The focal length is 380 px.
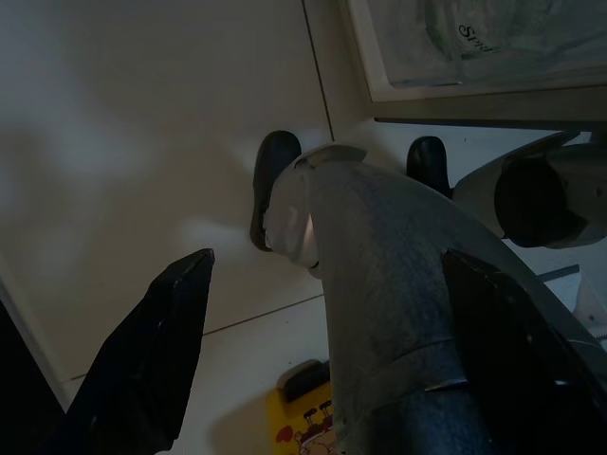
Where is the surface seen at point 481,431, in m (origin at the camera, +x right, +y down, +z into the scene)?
(0.043, 0.049, 0.091)

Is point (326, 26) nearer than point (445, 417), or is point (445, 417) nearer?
point (445, 417)

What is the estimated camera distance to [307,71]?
22.11 inches

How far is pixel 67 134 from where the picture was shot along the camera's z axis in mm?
509

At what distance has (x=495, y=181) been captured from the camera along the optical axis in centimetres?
38.2

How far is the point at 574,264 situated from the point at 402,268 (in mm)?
821

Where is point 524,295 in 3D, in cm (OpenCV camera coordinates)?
(4.8, 1.4, 8.1)

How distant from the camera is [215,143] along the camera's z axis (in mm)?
556

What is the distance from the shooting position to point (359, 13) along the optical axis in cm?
46.7

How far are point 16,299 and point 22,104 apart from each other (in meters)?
0.272

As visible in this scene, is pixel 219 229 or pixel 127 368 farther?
pixel 219 229

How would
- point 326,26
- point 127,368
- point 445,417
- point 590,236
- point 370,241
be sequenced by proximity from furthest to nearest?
1. point 326,26
2. point 590,236
3. point 370,241
4. point 445,417
5. point 127,368

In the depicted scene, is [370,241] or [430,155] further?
[430,155]

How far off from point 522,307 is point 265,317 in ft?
1.927

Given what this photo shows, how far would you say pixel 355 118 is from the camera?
1.953 ft

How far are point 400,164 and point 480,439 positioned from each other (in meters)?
0.577

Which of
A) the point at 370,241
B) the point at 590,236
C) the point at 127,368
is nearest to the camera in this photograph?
the point at 127,368

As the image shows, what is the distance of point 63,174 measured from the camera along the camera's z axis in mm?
518

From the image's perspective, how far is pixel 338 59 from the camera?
566 mm

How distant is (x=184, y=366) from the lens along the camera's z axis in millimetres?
86

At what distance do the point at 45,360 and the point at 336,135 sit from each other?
56.3 centimetres

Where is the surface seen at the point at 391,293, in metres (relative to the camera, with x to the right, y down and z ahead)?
(0.029, 0.021, 0.124)

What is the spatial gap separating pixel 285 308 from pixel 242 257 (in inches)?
4.68
